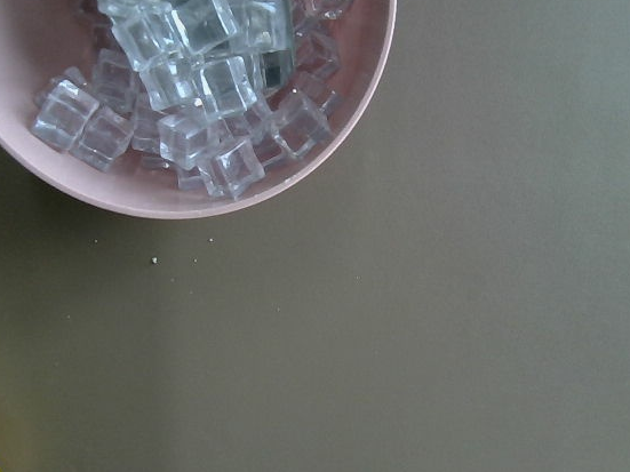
### From where this photo was taken, how far away is the surface at (270, 146) (inches)? Just the number.
10.3

### distance from camera to the surface at (628, 470) (inches)? Just the number.
14.6

### Is it more than 30 in from the camera to the surface at (612, 287)? Write 1 for yes and 0 for no.
0

### Along the viewing direction, how far away is the surface at (355, 160) (inches)? Just the number.
13.2

### Length of the straight line joining the surface at (628, 470) and the surface at (572, 70) (inches)? Just the number.
10.8

### Work out how far the surface at (355, 160) is from the surface at (612, 287). In inches, please. Just the number.
7.6

### What's the depth to the surface at (525, 177) (inches)? Just the number.
13.7

### What is the depth value of the surface at (572, 70) (inches)? Just the number.
13.5

